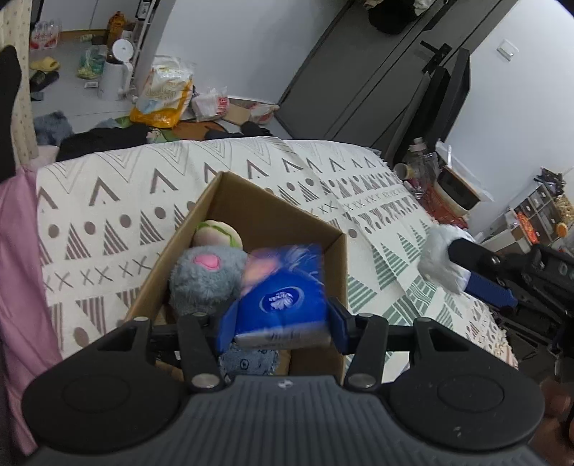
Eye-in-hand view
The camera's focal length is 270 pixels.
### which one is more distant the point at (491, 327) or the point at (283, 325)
point at (491, 327)

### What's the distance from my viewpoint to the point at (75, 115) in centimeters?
82.0

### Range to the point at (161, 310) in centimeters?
22.4

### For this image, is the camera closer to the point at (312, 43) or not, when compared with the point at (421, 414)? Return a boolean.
false

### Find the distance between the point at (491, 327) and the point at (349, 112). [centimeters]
123.4

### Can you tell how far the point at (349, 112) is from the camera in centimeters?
131.2

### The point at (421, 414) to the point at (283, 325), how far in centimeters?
8.8

